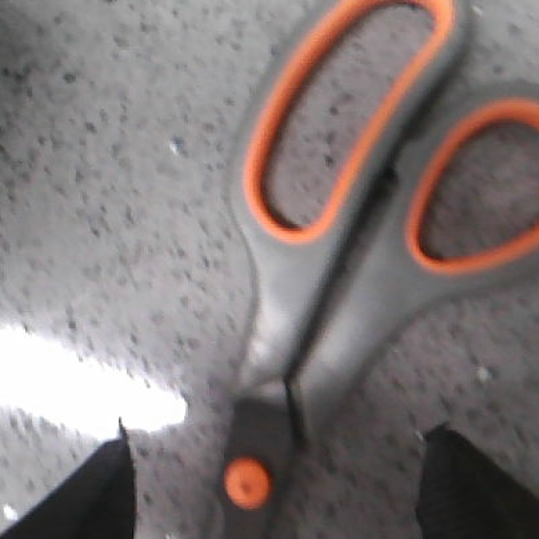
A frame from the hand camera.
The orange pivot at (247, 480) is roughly 1 centimeter across.
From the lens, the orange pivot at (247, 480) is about 15 centimeters away.
